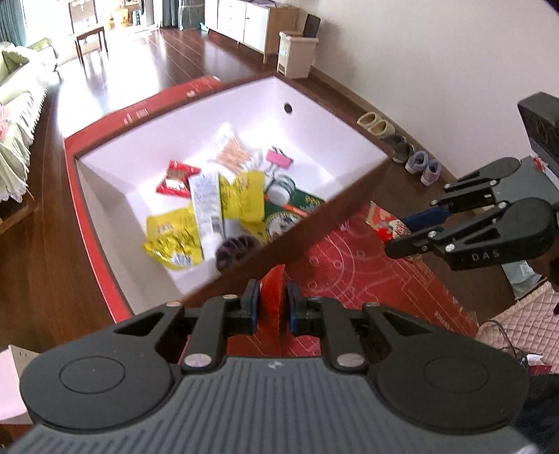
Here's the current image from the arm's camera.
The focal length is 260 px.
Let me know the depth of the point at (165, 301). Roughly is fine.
Approx. 29 cm
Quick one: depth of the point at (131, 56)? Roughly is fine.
Approx. 217 cm
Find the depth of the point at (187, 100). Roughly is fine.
Approx. 32 cm
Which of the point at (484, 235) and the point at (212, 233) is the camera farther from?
The point at (212, 233)
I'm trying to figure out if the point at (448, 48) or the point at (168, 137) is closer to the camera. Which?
The point at (168, 137)
